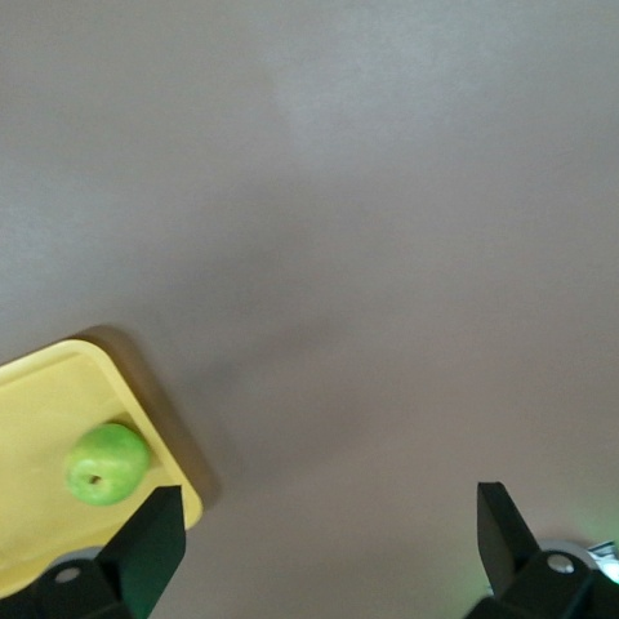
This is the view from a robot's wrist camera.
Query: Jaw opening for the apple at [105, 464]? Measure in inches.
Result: 3.0 inches
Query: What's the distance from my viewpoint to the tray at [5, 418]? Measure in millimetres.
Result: 552 millimetres
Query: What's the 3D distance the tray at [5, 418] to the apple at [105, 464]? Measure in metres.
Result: 0.148 metres
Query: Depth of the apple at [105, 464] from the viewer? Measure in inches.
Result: 20.0 inches
